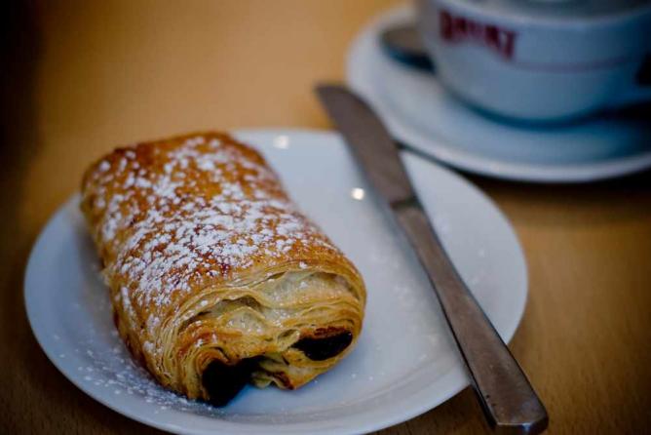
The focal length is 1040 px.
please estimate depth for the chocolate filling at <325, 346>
around 331 mm

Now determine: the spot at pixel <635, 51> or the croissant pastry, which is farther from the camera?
the spot at pixel <635, 51>

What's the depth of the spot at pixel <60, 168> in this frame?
around 456 mm

